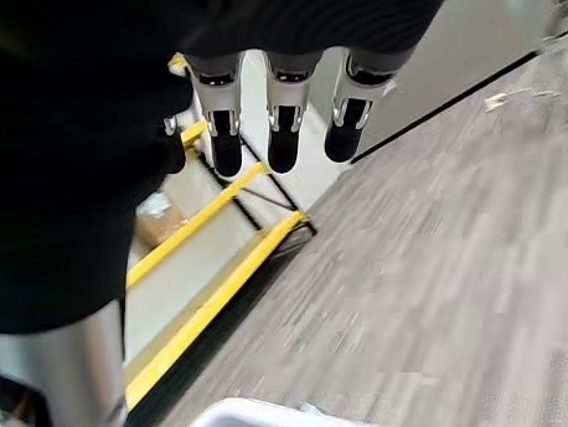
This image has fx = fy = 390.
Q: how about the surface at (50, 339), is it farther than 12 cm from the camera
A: no
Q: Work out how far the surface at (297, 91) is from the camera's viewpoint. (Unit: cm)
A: 15.0
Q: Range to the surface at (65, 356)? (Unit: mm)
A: 64
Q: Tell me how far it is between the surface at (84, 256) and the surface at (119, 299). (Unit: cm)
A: 1.3
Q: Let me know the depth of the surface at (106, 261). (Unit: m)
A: 0.062
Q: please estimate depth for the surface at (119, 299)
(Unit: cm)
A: 6.8
